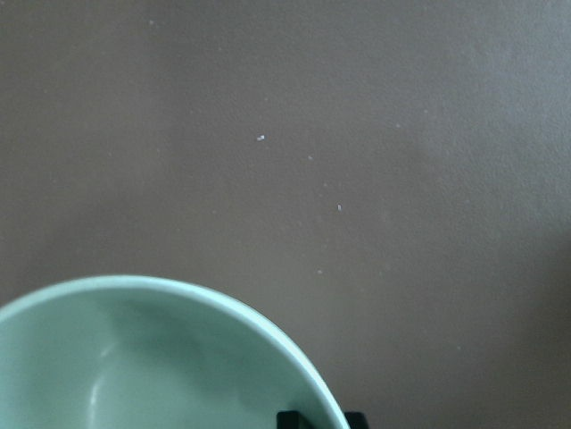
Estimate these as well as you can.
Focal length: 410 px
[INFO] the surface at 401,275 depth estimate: 15.7 centimeters
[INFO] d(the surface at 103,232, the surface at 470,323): 14.6 centimeters
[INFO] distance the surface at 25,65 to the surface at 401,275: 16.6 centimeters
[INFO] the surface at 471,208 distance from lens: 15.5 centimeters
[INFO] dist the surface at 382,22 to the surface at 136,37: 9.3 centimeters
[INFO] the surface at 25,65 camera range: 16.0 centimeters
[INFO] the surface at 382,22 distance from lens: 15.3 centimeters
